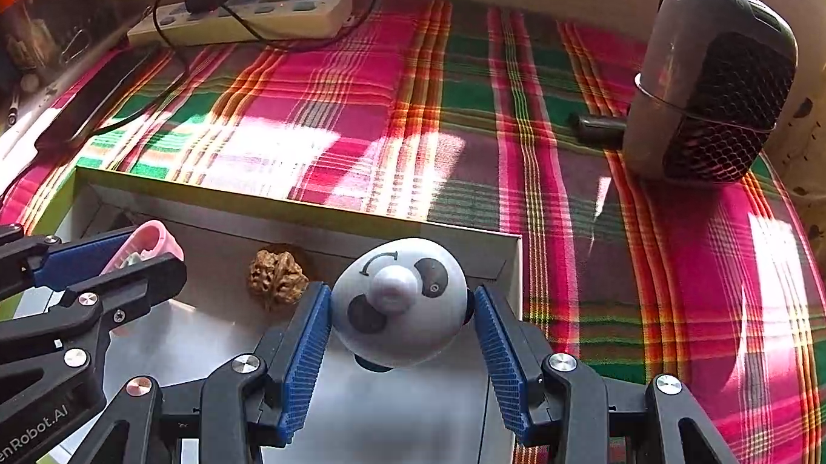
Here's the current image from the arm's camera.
What width must the gripper clear to close on the grey panda-face ball, in cm? Reply in plain English. The grey panda-face ball measures 4.5 centimeters across.
closer one? the walnut / the grey panda-face ball
Reply in plain English. Looking at the walnut and the grey panda-face ball, the camera sits closer to the grey panda-face ball.
